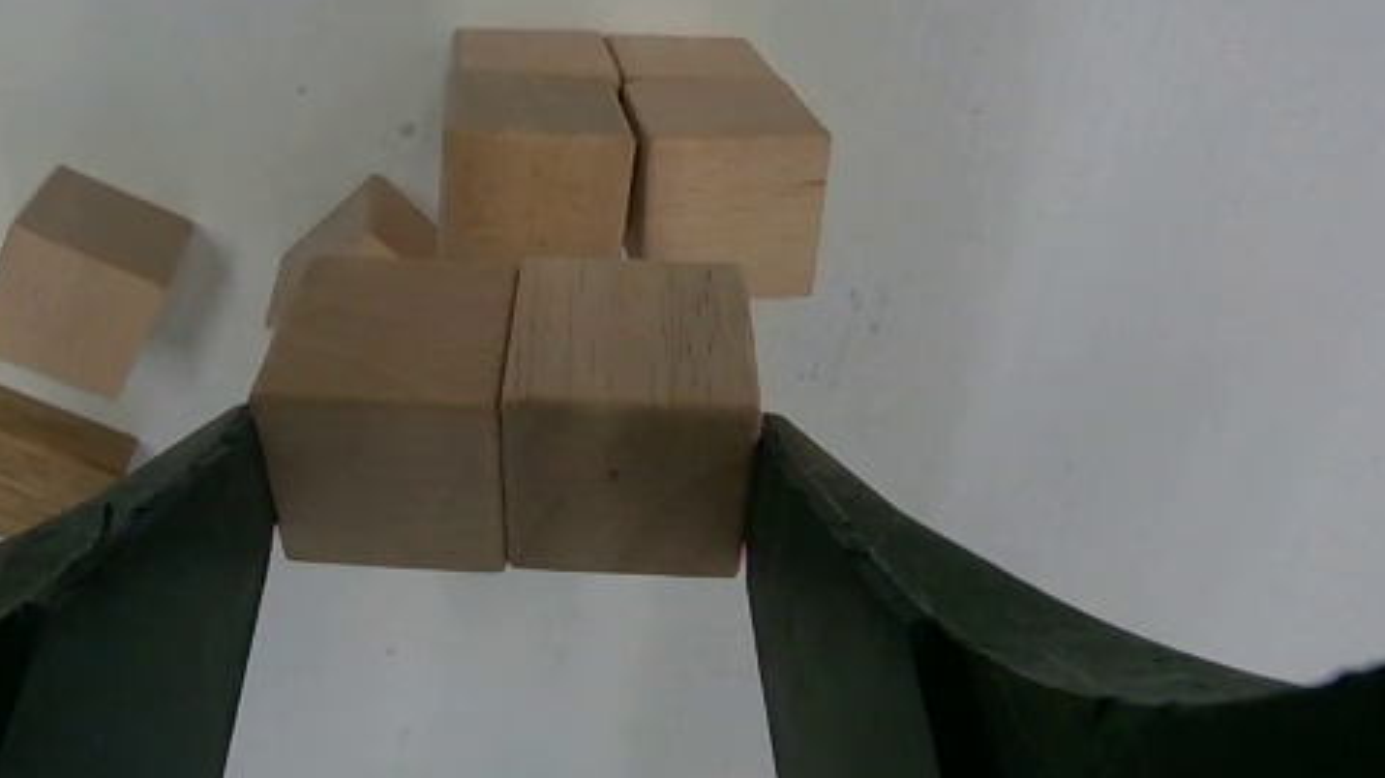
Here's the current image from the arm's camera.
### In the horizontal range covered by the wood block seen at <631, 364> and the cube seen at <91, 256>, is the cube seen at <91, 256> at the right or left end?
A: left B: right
A

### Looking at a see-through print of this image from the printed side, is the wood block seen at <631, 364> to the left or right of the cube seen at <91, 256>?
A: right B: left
A

